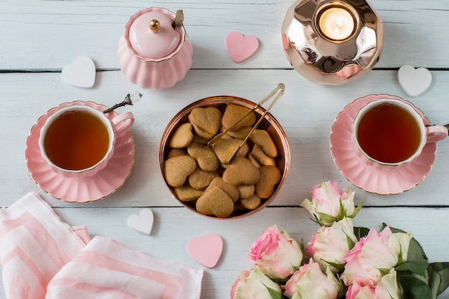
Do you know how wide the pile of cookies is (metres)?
0.143
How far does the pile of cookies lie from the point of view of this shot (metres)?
1.013
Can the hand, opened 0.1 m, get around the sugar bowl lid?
yes
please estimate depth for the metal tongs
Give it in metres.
1.009
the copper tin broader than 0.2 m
no
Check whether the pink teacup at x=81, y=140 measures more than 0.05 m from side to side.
yes
